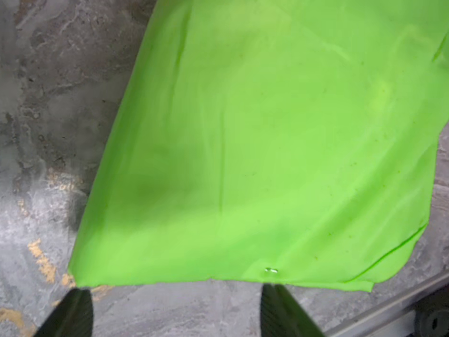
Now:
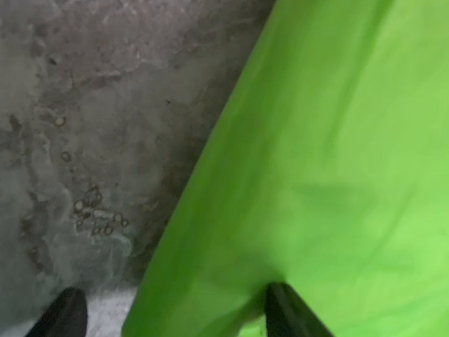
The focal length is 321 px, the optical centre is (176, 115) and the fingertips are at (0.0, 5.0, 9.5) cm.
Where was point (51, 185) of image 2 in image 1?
[32, 157]
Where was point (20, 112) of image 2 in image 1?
[12, 111]
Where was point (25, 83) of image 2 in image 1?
[14, 93]
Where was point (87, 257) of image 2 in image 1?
[58, 206]
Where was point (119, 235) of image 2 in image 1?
[78, 190]
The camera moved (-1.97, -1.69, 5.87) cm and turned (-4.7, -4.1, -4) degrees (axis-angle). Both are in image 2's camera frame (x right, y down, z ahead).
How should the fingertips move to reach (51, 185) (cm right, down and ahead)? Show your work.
Match in image 1: (32, 157)
Lens distortion: small
Without the rotation = (32, 157) rotated by (4.7, 4.1, 4) degrees = (58, 121)
Parallax in y = 121 - 185 = -64 px
Pixels from centre = 121 - 115 = 6 px
Depth = (focal length × move down - pixels from centre × move ahead) / parallax = (321 × (-1.69) - 6 × 5.87) / (-64) = (-542.49 - 35.22) / (-64) = -577.71 / (-64) = 9.0 cm
Right of the camera ≈ -3.5 cm
Down from the camera ≈ 1.8 cm
Offset = (right, down, depth) - fingertips = (-3.5, 1.8, 9.0) - (0.0, 5.0, 9.5) = (-3.5, -3.2, -0.5) cm
Between the fingers? no
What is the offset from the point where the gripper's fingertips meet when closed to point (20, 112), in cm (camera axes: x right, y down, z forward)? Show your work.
Match in image 1: (12, 111)
Lens distortion: small
Without the rotation = (12, 111) rotated by (4.7, 4.1, 4) degrees = (41, 75)
Parallax in y = 75 - 112 = -37 px
Pixels from centre = 75 - 115 = -40 px
Depth = (focal length × move down - pixels from centre × move ahead) / parallax = (321 × (-1.69) - (-40) × 5.87) / (-37) = (-542.49 - (-234.8)) / (-37) = -307.69 / (-37) = 8.3 cm
Right of the camera = (x - centre x) × depth / focal length = (20 - 176) × 8.3 / 321 = -4.0 cm
Down from the camera = (y - centre y) × depth / focal length = (112 - 115) × 8.3 / 321 = -0.1 cm
Offset = (right, down, depth) - fingertips = (-4.0, -0.1, 8.3) - (0.0, 5.0, 9.5) = (-4.0, -5.1, -1.2) cm
Between the fingers? no
